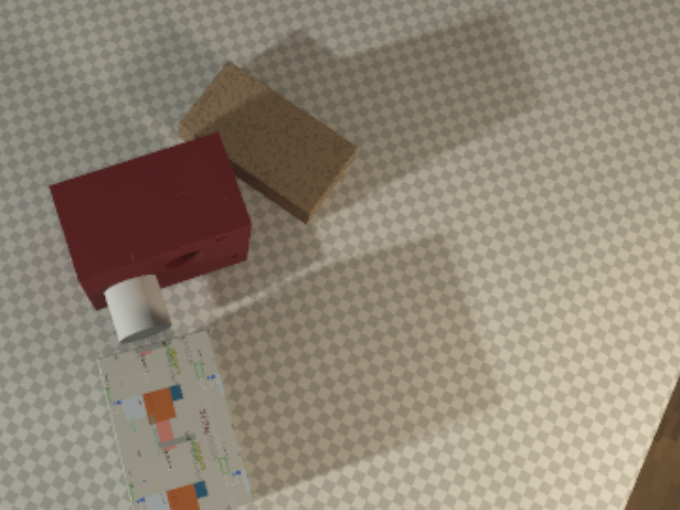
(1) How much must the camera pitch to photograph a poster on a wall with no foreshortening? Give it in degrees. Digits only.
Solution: 76
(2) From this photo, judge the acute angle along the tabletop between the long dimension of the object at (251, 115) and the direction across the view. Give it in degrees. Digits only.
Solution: 34
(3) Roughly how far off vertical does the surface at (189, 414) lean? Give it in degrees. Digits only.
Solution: 90
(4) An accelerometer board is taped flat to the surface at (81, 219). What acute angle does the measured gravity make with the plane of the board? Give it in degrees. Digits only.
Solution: 90
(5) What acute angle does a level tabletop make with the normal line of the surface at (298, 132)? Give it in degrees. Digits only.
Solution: 90
